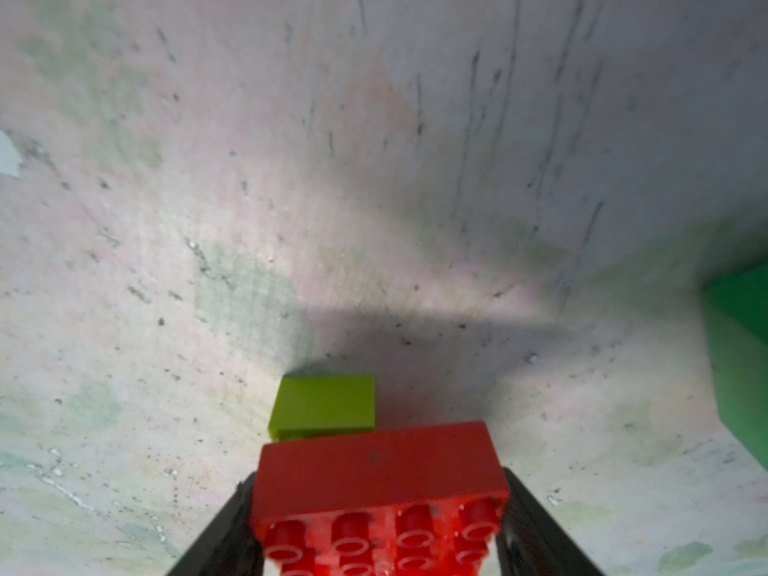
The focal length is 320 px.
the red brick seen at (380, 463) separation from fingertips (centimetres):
2
